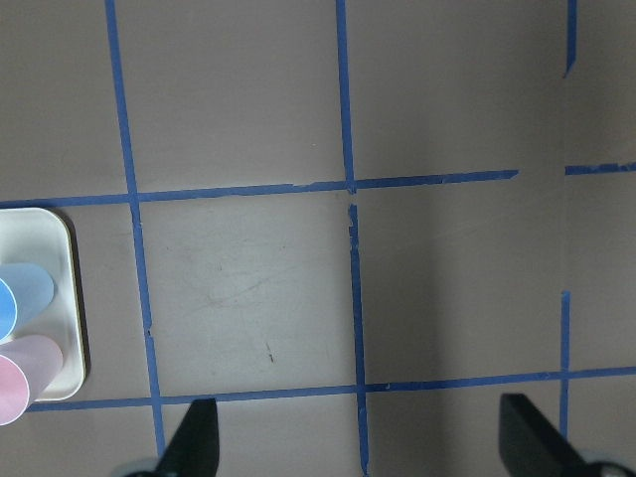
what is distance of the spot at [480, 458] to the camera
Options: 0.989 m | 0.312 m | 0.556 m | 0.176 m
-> 0.556 m
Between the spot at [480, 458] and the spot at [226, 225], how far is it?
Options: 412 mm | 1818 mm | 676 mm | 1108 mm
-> 412 mm
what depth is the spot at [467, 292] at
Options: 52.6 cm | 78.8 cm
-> 52.6 cm
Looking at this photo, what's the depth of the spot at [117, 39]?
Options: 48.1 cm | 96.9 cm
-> 48.1 cm
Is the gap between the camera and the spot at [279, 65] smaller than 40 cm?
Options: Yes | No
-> No
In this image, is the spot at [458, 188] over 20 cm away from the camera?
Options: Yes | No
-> Yes
